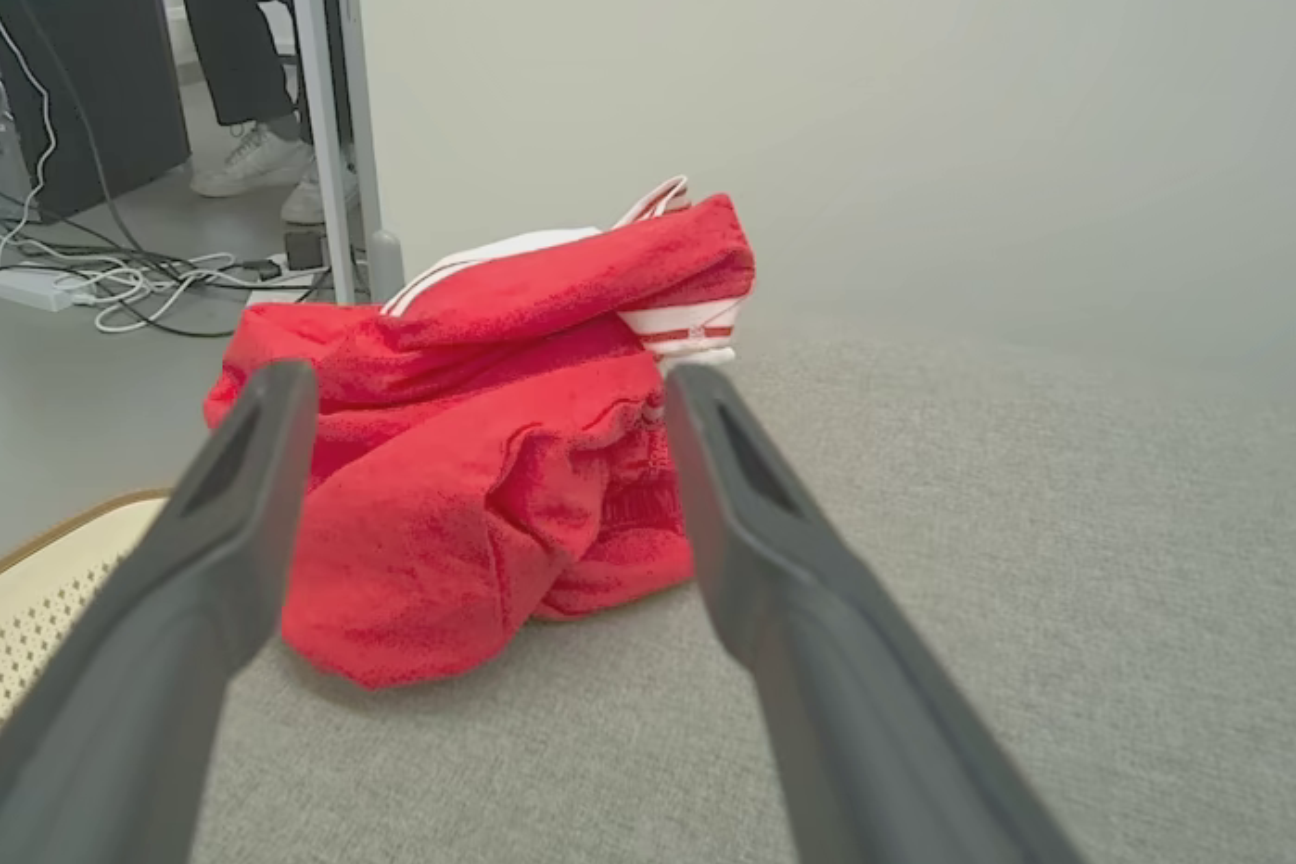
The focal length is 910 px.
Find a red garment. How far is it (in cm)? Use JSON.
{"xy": [490, 495], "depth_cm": 24.9}
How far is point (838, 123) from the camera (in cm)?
73.2
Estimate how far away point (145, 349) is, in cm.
131.0
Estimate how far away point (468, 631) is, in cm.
25.2
